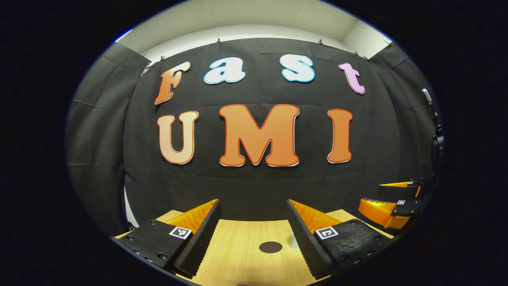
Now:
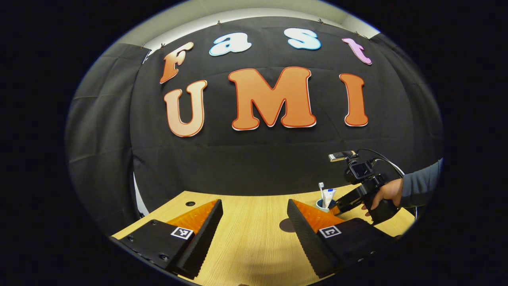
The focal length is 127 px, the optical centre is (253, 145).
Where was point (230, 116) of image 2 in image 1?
[218, 151]
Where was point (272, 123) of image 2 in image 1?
[257, 162]
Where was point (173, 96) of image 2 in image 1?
[166, 121]
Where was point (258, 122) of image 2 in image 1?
[244, 160]
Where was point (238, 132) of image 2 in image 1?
[225, 167]
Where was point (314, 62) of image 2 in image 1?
[304, 97]
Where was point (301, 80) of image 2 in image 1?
[289, 120]
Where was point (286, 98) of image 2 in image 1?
[272, 138]
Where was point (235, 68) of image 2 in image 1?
[226, 102]
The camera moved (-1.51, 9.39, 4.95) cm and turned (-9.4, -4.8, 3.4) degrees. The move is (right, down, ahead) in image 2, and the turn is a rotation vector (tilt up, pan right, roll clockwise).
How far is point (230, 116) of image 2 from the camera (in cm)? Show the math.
Same point in image 1: (218, 151)
Lens distortion: too large to triangulate
Estimated depth: about 57.5 cm
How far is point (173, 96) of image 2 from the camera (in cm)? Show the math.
Same point in image 1: (166, 121)
Lens distortion: too large to triangulate
Estimated depth: about 60.8 cm
